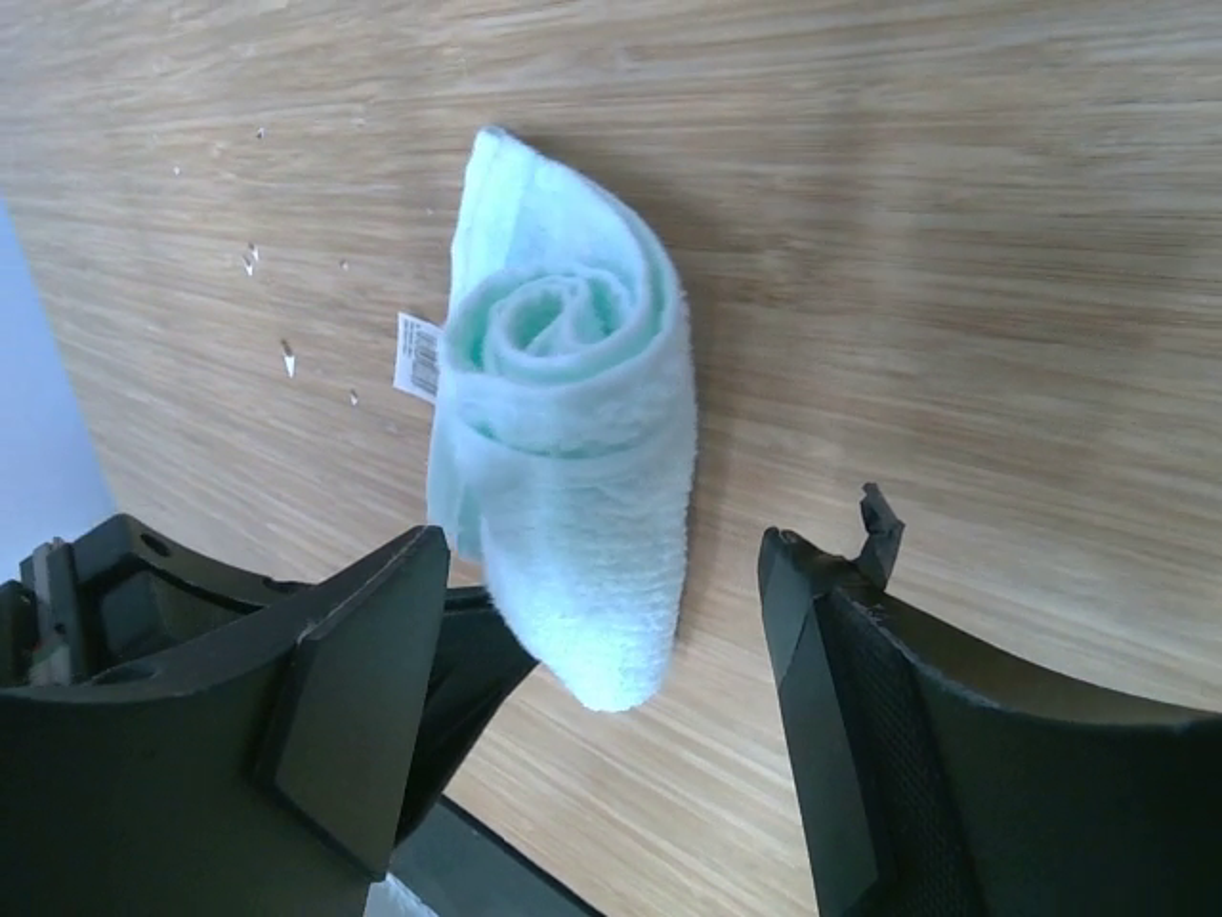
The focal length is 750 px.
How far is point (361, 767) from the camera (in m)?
0.102
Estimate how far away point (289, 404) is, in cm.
33.6
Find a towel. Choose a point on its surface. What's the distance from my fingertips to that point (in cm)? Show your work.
Where the fingertips would meet: pixel (599, 548), depth ≈ 14.9 cm
Towel: pixel (562, 453), depth ≈ 16.6 cm
Ahead = object depth − fingertip depth = 16.6 − 14.9 = 1.7 cm
Right of the fingertips ≈ -0.9 cm
Down from the fingertips ≈ -1.9 cm
Total distance = √(ahead² + right² + down²) = √(1.7² + (-0.9)² + (-1.9)²) = 2.7 cm
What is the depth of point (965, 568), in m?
0.161
